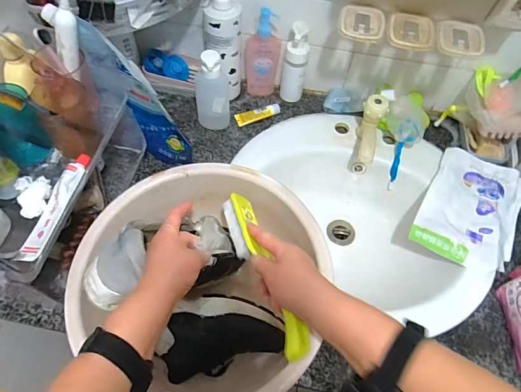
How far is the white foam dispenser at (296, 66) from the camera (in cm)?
75.0
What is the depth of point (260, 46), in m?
0.733
